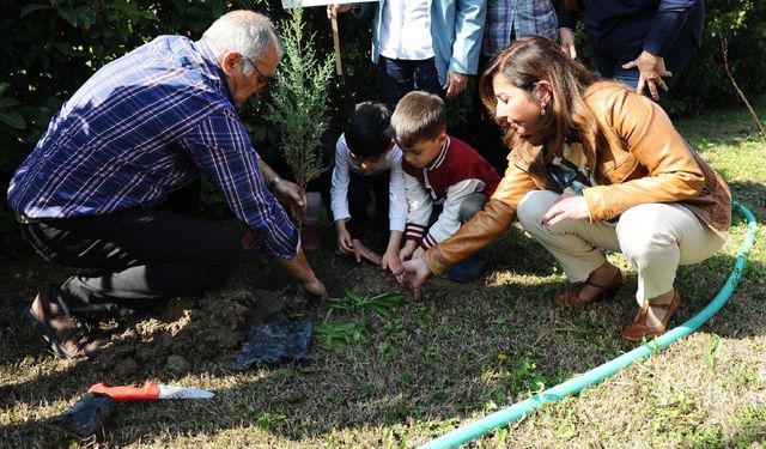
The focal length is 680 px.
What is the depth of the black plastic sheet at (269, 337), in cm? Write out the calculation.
Opposite edges: (236, 356), (311, 342)
Real span ~ 34.8 cm
Span in the image = sqrt((311 - 236)**2 + (356 - 342)**2) = 76 px
Distance from the camera = focal length * real span / span in the image = 680 * 34.8 / 76 = 311.4 cm
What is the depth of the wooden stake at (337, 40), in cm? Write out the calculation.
Opposite edges: (333, 5), (339, 75)
Real span ~ 39.8 cm
Span in the image = sqrt((339 - 333)**2 + (75 - 5)**2) = 70 px
Distance from the camera = focal length * real span / span in the image = 680 * 39.8 / 70 = 386.6 cm
